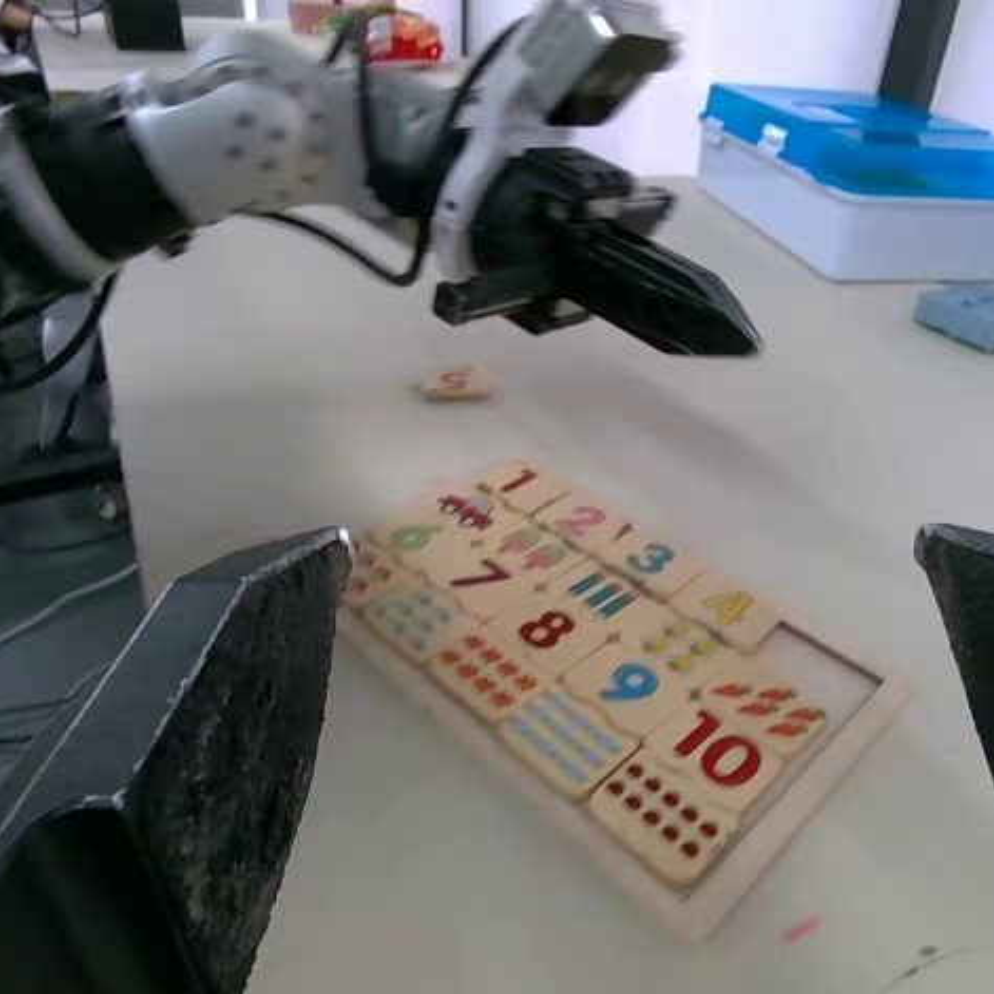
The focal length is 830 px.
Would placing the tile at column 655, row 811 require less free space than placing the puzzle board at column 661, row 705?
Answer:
yes
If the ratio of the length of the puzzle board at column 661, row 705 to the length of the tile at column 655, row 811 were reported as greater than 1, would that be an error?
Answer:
no
